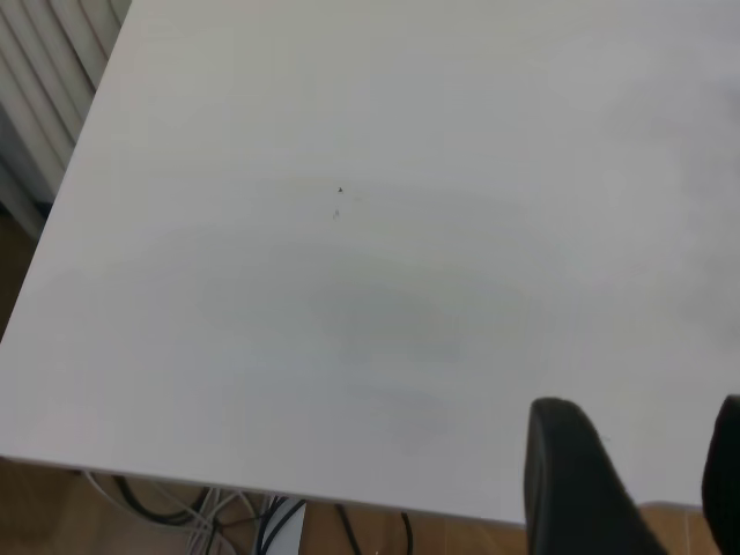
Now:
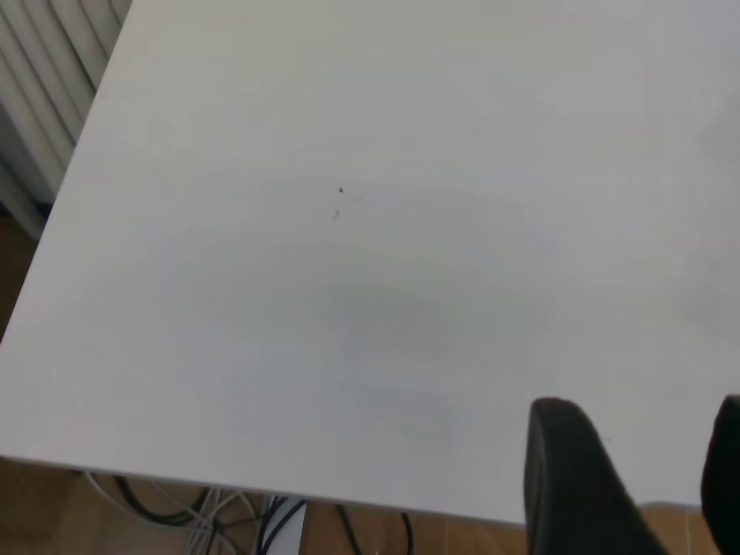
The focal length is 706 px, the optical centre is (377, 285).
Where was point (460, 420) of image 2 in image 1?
[459, 420]
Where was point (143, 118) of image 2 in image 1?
[143, 118]
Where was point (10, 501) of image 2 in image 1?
[10, 501]
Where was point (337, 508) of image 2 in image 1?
[336, 508]
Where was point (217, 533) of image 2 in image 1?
[217, 533]
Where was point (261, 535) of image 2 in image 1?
[261, 535]
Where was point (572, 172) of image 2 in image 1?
[571, 172]
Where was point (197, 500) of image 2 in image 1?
[196, 499]
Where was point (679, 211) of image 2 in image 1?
[678, 211]
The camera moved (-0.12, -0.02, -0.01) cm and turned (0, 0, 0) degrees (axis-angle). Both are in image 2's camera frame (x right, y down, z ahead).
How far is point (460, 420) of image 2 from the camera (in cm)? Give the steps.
In image 1: (459, 420)
Lens distortion: small
Without the rotation = (459, 420) rotated by (0, 0, 0) degrees = (459, 420)
Parallax in x = 459 - 460 = -1 px, too small to triangulate
Estimated depth ~ 47.0 cm
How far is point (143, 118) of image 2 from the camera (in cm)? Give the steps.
In image 1: (143, 118)
Lens distortion: small
Without the rotation = (143, 118) rotated by (0, 0, 0) degrees = (143, 118)
Parallax in x = 143 - 143 = 0 px, too small to triangulate
Estimated depth ~ 58.9 cm
